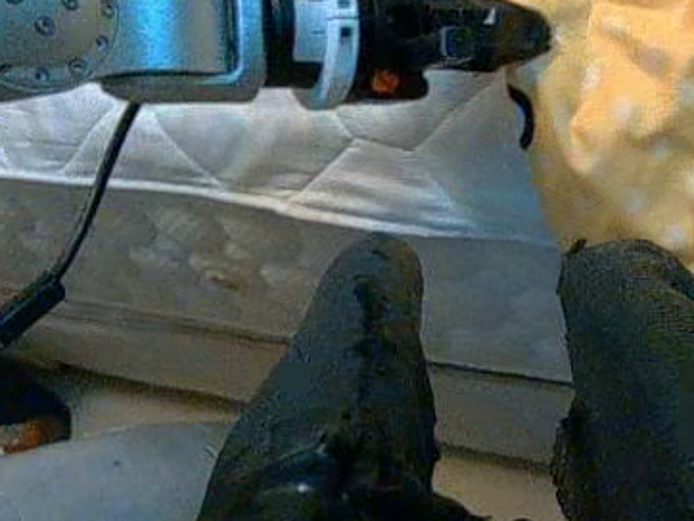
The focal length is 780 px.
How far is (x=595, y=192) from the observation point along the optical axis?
0.36 meters

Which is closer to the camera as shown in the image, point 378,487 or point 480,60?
point 378,487

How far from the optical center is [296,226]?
1.873ft

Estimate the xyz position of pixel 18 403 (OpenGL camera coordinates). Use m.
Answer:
(-0.452, -0.196, -1.155)

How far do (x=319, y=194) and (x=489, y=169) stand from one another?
12.7cm

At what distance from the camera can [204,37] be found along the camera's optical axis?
27.7 cm

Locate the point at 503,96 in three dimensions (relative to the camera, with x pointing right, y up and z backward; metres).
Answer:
(0.082, 0.085, -0.394)

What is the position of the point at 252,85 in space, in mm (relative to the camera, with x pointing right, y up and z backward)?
(-35, 66, -293)

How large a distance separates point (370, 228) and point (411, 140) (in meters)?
0.08

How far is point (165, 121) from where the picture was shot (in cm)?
54.7

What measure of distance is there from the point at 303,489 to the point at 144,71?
0.23 meters

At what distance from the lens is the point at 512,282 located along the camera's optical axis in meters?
0.52

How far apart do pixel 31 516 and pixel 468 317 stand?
13.06 inches

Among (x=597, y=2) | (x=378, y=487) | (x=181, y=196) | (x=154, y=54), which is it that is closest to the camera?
(x=378, y=487)

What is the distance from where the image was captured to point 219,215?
60.7 cm

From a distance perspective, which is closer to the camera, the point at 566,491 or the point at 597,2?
the point at 566,491

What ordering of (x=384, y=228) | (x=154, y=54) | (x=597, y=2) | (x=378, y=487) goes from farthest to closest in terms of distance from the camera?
(x=384, y=228) > (x=597, y=2) > (x=154, y=54) > (x=378, y=487)

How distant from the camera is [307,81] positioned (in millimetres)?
306

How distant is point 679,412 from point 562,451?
0.03 m

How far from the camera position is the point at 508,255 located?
48.4 centimetres

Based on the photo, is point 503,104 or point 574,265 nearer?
point 574,265

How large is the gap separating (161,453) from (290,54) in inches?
8.67

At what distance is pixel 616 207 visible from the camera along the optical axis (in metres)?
0.36
